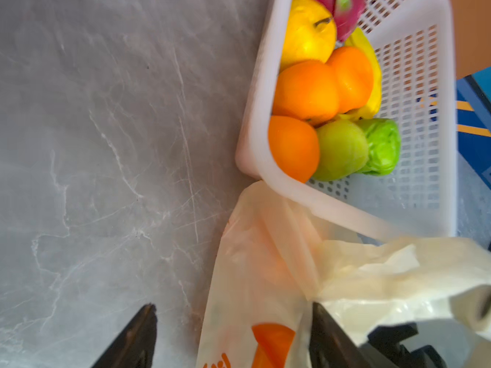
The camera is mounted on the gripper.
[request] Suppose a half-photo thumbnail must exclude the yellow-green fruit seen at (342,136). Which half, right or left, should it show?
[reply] Left.
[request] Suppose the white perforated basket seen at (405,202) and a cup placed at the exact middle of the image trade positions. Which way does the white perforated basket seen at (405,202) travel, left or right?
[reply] Left.
